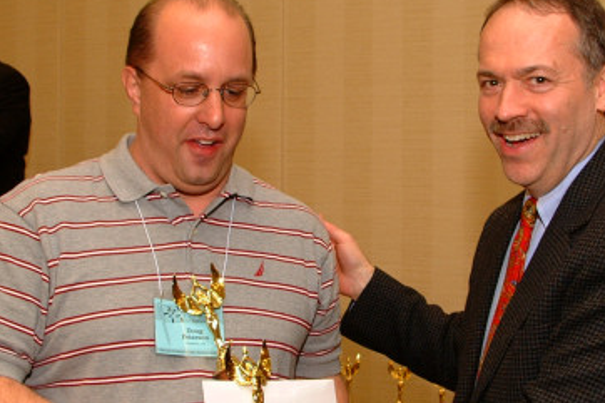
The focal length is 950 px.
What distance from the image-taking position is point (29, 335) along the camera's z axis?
146 centimetres

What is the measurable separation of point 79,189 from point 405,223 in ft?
11.2

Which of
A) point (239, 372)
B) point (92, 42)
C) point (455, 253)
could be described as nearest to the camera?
point (239, 372)

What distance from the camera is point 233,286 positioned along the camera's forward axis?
159 cm

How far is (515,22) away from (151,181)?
68 centimetres

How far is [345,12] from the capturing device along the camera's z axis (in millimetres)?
5001

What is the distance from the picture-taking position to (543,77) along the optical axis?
1.62 metres

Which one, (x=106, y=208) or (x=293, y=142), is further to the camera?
(x=293, y=142)

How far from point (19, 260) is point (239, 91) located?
0.46 meters

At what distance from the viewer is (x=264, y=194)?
174 cm

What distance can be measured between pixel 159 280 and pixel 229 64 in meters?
0.38

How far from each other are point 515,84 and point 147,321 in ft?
2.42

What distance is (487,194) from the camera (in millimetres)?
4619

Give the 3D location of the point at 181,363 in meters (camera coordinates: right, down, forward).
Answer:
(-0.19, 0.26, 1.52)

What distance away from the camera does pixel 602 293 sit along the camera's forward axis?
1.48m

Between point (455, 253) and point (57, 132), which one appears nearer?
point (455, 253)

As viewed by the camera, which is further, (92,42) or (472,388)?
(92,42)

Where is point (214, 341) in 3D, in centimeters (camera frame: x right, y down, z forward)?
(-14, 23, 153)

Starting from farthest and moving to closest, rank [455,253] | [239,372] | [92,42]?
[92,42], [455,253], [239,372]

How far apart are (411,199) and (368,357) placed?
85 cm

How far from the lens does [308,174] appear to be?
202 inches

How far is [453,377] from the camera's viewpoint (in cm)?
203

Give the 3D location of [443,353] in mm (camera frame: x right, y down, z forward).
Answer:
(300, 323, 2015)
